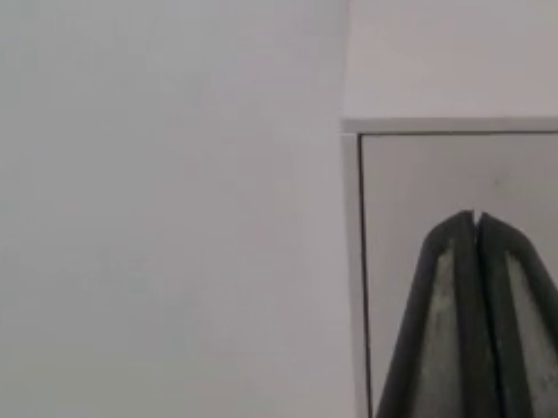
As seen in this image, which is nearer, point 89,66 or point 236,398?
point 89,66

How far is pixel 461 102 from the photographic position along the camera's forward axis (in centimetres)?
41.0

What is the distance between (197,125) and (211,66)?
0.061m

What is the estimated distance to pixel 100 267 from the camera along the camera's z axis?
83.9cm

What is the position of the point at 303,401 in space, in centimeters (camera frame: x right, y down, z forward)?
(3.3, 24.1, 92.8)

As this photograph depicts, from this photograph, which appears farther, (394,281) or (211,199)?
(211,199)

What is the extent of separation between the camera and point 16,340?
91.0cm

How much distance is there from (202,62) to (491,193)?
1.174ft

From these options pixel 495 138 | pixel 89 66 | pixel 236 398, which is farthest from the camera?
pixel 236 398

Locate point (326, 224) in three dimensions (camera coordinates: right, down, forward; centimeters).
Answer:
(5.2, 1.7, 77.7)

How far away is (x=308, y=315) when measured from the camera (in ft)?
2.791

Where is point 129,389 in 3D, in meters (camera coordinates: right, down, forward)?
(-0.177, 0.222, 0.940)

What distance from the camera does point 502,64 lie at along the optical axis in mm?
455

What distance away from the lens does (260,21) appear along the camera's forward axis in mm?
675

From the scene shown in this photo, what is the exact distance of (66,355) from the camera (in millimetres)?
917

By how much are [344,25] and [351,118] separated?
0.287 metres

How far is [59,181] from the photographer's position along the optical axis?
2.583 ft

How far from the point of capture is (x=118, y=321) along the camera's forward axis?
0.880 m

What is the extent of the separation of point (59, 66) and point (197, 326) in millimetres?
318

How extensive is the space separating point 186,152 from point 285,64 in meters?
0.135

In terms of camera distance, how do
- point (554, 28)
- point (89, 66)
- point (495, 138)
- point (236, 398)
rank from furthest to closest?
point (236, 398) > point (89, 66) > point (554, 28) > point (495, 138)

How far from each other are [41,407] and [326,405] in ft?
1.154

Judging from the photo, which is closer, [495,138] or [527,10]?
[495,138]
